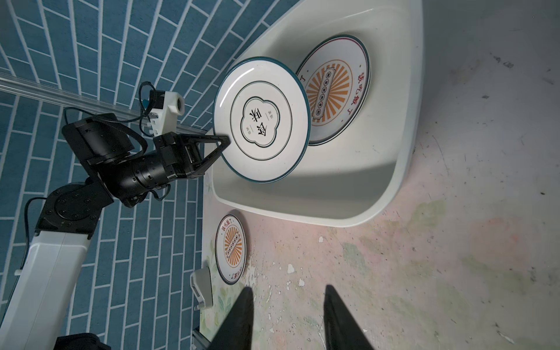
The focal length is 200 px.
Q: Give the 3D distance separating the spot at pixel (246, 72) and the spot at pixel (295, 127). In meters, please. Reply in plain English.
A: A straight line from the spot at pixel (246, 72) to the spot at pixel (295, 127) would be 0.114m long.
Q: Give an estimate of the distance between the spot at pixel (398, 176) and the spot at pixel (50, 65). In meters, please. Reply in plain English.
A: Straight-line distance, the spot at pixel (398, 176) to the spot at pixel (50, 65): 0.811m.
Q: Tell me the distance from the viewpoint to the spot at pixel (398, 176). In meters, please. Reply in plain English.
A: Measured from the camera, the spot at pixel (398, 176) is 0.193m away.
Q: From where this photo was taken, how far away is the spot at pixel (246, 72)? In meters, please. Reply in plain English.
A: The spot at pixel (246, 72) has a depth from the camera of 0.307m.
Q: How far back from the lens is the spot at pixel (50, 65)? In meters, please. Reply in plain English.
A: The camera sees the spot at pixel (50, 65) at a depth of 0.498m.
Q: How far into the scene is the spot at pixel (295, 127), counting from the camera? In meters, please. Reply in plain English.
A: The estimated depth of the spot at pixel (295, 127) from the camera is 0.297m.
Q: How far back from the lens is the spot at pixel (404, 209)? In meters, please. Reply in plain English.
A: In camera coordinates, the spot at pixel (404, 209) has a depth of 0.267m.
